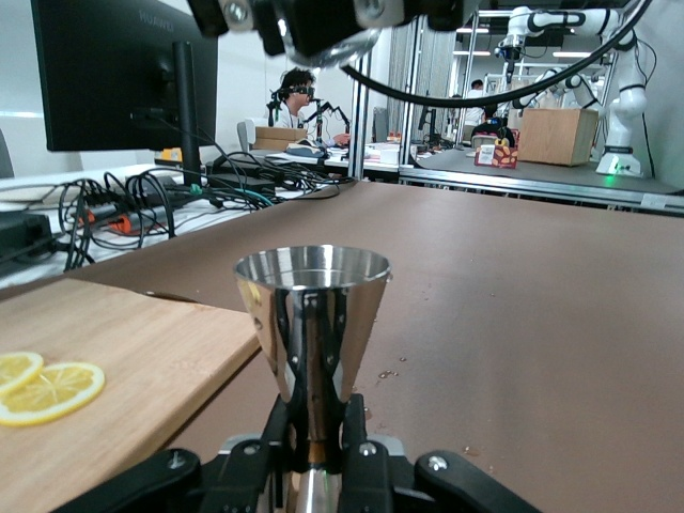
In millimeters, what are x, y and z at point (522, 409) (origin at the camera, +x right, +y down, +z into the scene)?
(129, 110, 303)

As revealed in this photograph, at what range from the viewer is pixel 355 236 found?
72.7 centimetres

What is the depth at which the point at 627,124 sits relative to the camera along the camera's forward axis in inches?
86.84

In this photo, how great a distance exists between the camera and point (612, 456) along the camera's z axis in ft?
0.861

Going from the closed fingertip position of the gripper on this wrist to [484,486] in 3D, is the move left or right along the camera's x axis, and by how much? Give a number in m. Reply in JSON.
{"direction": "right", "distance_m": 0.044}

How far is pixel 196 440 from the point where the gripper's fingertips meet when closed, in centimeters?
13.2

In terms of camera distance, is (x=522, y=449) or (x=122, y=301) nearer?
(x=522, y=449)

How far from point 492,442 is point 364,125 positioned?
1.232 m

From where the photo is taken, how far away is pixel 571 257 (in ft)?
2.269

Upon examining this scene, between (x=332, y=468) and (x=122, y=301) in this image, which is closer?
(x=332, y=468)

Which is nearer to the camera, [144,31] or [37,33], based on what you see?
[37,33]

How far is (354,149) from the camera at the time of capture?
1385 millimetres

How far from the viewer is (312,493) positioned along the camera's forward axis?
12.6 cm

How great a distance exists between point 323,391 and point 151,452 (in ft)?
0.581

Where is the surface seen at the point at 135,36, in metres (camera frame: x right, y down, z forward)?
(-0.435, -0.462, 0.845)

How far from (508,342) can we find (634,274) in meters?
0.364

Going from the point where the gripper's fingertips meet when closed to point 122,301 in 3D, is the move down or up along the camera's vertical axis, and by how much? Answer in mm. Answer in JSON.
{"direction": "up", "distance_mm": 23}

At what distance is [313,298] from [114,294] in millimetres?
375

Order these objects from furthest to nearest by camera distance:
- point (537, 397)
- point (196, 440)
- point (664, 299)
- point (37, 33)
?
1. point (37, 33)
2. point (664, 299)
3. point (537, 397)
4. point (196, 440)

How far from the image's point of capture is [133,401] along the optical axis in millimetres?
259

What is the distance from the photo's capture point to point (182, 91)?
0.920 metres

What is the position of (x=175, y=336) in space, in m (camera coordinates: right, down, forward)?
(-0.139, 0.061, 0.336)

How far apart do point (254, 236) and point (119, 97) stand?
17.52 inches

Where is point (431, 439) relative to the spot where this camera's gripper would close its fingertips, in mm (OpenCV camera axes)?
(66, 54, 104)

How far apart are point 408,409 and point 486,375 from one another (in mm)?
87

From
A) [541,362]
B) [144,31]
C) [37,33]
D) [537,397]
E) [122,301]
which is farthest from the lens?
[144,31]

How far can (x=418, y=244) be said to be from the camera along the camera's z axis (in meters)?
0.706
